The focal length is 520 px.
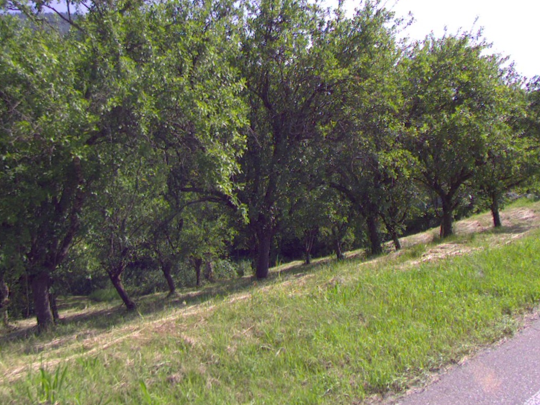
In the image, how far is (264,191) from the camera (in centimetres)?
1198

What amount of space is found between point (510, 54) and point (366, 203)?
6361 millimetres

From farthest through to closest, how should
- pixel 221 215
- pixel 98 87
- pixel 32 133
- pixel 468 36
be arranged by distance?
pixel 221 215
pixel 468 36
pixel 98 87
pixel 32 133

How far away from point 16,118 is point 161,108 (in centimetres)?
209

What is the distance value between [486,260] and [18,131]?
6497 mm

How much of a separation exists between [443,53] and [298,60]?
6615 mm

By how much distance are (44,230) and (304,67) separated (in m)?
5.34

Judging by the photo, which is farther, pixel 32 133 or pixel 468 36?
pixel 468 36

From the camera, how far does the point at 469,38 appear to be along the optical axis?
47.2 feet

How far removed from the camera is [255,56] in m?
10.5

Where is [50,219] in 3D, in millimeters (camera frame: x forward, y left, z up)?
(8512, 3779, -288)

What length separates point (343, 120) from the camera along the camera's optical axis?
10.7 metres

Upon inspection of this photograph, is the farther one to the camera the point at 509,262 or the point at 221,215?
the point at 221,215

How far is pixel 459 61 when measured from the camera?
13069mm

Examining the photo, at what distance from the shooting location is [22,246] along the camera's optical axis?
742 centimetres

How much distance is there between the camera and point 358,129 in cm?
1185

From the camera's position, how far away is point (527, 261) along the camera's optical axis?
7.86 metres

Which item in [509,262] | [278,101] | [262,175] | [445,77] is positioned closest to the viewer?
[509,262]

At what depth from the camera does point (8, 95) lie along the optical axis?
6200 mm

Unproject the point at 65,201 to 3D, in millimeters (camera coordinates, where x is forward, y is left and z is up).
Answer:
(7605, 3137, 2)

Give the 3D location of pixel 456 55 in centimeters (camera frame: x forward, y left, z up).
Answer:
(1306, -445, 343)

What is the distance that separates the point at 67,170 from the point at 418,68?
9.88 metres

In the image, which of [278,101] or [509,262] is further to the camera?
[278,101]
